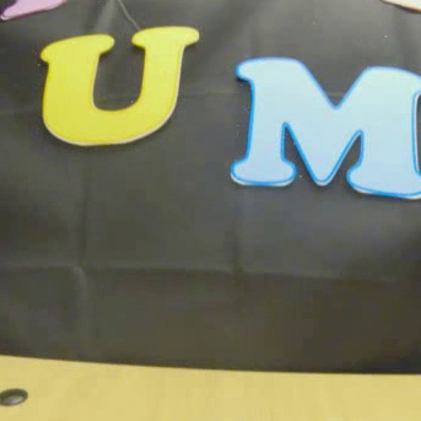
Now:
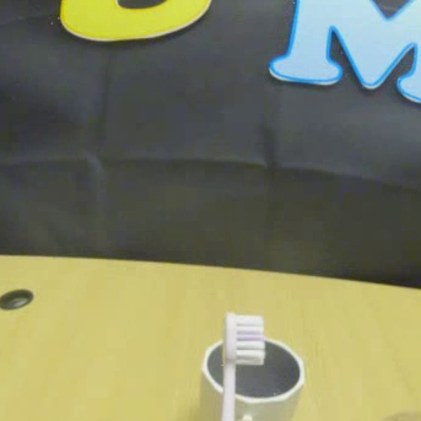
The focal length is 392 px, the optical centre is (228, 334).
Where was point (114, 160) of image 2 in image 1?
[94, 270]
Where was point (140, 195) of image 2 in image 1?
[119, 302]
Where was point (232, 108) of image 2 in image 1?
[194, 218]
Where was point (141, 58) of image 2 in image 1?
[116, 163]
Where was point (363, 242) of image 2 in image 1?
[328, 335]
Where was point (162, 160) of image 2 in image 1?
[136, 269]
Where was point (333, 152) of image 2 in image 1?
[290, 253]
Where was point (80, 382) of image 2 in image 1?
out of view
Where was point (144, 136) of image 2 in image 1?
[118, 248]
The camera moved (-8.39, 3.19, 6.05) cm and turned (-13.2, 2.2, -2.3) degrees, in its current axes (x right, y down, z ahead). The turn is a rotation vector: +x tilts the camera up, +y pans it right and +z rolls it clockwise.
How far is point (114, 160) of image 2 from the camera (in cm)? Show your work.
Same point in image 1: (94, 270)
Lens distortion: too large to triangulate
Depth ≈ 62.6 cm
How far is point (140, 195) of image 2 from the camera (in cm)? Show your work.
Same point in image 1: (119, 302)
Lens distortion: too large to triangulate
Depth ≈ 66.7 cm
